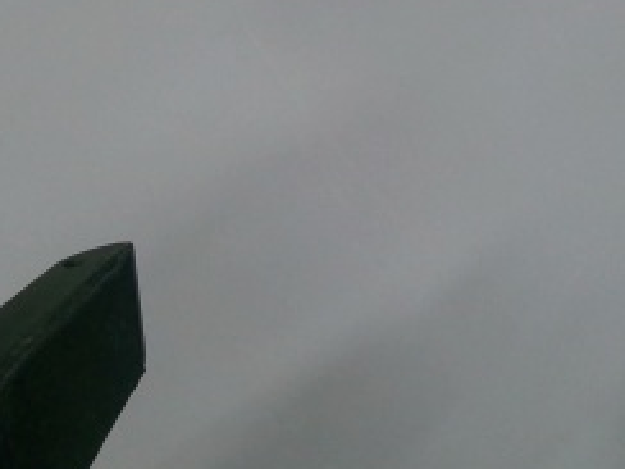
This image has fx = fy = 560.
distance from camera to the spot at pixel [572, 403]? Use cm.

13.2 cm or so.

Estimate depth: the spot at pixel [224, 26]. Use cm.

The camera is 22.2 cm from the spot at pixel [224, 26].

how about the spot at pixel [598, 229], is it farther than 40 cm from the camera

No

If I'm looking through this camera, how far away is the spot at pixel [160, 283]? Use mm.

Approximately 162 mm.

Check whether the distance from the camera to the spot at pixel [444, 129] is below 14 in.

Yes

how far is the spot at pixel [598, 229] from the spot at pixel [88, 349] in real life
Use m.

I get 0.139 m.

